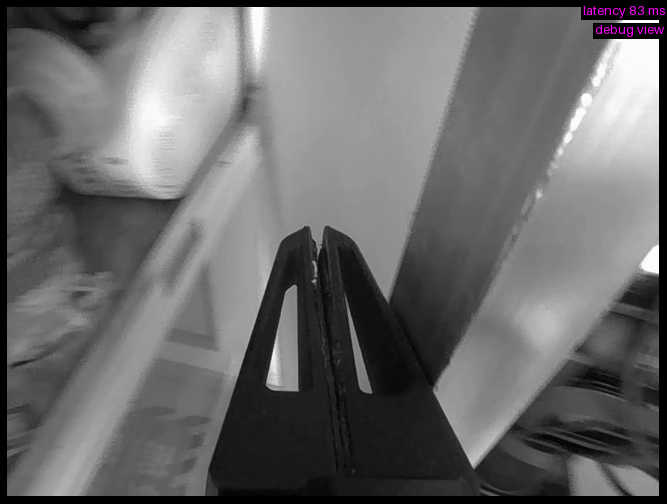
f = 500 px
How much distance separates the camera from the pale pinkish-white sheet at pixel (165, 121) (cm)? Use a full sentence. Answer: The pale pinkish-white sheet at pixel (165, 121) sits 49.1 centimetres from the camera.
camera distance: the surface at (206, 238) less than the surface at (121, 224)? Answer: no
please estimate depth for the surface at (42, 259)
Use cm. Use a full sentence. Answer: Seen from the camera, the surface at (42, 259) lies at a depth of 34.9 centimetres.
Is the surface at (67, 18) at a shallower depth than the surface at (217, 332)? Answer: yes
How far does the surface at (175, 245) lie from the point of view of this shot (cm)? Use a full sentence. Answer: The depth of the surface at (175, 245) is 51.9 centimetres.
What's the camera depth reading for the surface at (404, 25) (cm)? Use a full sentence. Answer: The distance between the camera and the surface at (404, 25) comes out to 67.3 centimetres.
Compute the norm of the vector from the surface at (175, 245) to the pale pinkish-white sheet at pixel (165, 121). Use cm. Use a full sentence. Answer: The actual distance between the surface at (175, 245) and the pale pinkish-white sheet at pixel (165, 121) is close to 12.8 centimetres.
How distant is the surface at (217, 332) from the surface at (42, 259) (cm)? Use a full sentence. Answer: The estimated distance from the surface at (217, 332) to the surface at (42, 259) is 37.0 centimetres.
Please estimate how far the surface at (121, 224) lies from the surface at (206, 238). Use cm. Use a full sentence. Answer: The real-world distance between the surface at (121, 224) and the surface at (206, 238) is approximately 11.7 centimetres.
